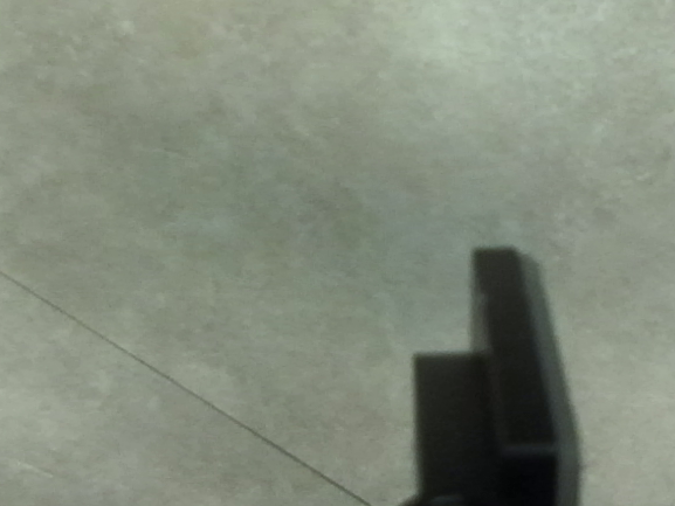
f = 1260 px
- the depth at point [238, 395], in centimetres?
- About 28.7cm from the camera.
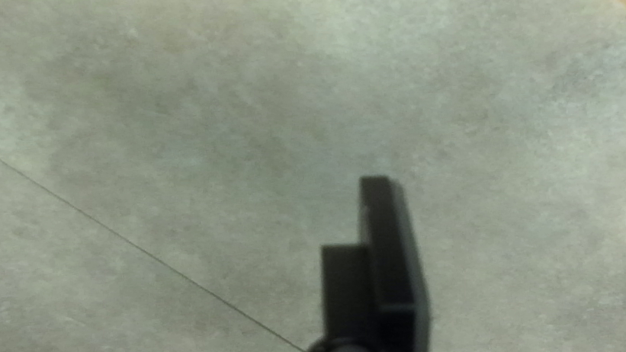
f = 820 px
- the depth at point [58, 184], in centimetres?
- About 26.5cm from the camera.
